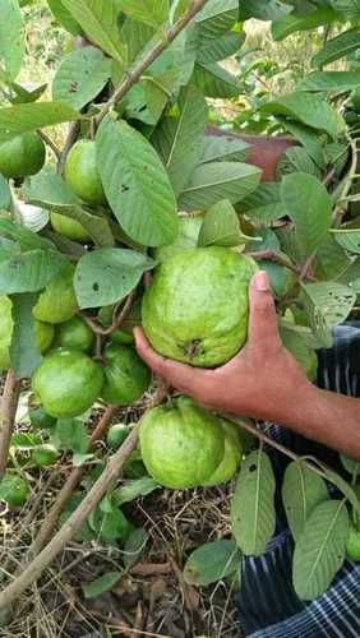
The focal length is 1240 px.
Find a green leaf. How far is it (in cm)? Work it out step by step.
Pixel: (135, 184)
Edges: (107, 116), (162, 244)
Apparent span = √((162 - 107)² + (244 - 116)²) = 139 px
Real span ≈ 10.7 cm
Distance = focal length × real span / apparent span = 1240 × 10.7 / 139 = 95.5 cm
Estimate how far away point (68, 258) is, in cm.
107.1
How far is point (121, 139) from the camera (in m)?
0.949
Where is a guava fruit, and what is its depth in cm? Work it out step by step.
Pixel: (199, 305)
Edges: (175, 359), (226, 249)
Apparent span = √((226 - 175)² + (359 - 249)²) = 121 px
Real span ≈ 10.1 cm
Distance = focal length × real span / apparent span = 1240 × 10.1 / 121 = 103.5 cm
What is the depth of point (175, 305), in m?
1.018
